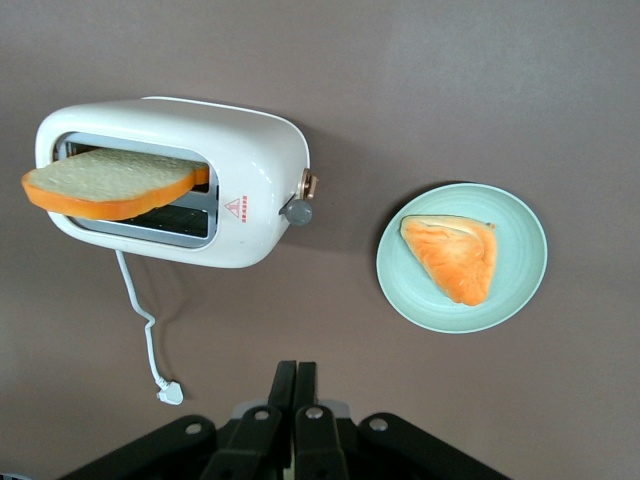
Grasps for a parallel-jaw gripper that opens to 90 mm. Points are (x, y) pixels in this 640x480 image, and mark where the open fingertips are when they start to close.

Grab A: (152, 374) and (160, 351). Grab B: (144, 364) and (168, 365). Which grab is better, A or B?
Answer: B

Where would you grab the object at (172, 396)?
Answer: [[147, 376], [168, 359]]

